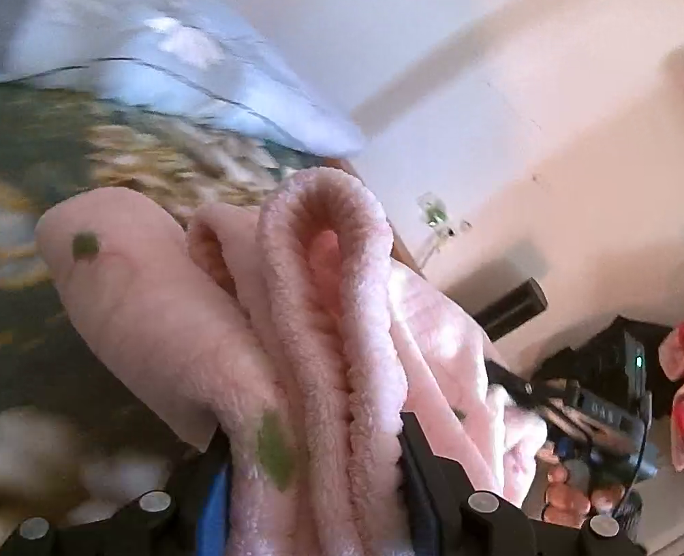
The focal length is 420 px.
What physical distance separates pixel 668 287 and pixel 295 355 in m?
2.044

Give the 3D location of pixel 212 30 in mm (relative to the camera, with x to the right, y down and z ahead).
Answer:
(-229, -464, 649)

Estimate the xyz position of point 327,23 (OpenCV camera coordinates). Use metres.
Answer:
(-0.057, -1.407, 1.999)

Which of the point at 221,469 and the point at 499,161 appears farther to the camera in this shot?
the point at 499,161

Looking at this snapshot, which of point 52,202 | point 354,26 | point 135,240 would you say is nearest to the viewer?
point 135,240

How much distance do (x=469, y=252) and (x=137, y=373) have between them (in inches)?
72.06

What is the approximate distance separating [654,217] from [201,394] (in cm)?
204.3

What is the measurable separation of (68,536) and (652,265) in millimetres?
2069

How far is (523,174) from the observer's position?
171.9 centimetres

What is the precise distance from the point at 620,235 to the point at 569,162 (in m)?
0.398

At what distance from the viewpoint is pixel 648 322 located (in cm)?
152.5

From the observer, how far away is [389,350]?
11.3 cm

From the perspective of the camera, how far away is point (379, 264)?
0.118 meters

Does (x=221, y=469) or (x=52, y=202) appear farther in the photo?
(x=52, y=202)

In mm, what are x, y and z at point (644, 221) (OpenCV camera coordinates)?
(1368, -280, 1520)

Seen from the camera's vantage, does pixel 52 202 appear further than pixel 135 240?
Yes

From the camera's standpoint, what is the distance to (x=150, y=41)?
371 mm

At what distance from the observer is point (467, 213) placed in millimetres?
1821

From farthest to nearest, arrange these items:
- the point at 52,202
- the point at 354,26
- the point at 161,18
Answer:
the point at 354,26 > the point at 161,18 > the point at 52,202

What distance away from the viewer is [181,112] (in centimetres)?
43.4

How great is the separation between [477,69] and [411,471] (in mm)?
2062

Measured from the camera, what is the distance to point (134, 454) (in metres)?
0.199

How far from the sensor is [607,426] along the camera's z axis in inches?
8.99
